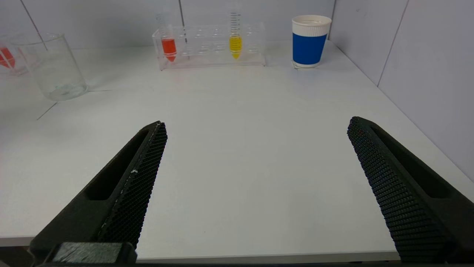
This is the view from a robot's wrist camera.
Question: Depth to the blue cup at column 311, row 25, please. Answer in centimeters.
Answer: ~45.4 centimeters

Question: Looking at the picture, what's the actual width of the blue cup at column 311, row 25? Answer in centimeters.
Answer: ~6.3 centimeters

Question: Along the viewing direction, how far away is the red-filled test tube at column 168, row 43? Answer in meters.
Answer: ~0.516 meters

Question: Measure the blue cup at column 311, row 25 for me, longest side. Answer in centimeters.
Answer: ~10.8 centimeters

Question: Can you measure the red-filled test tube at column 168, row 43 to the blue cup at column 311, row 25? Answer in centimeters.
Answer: ~29.6 centimeters

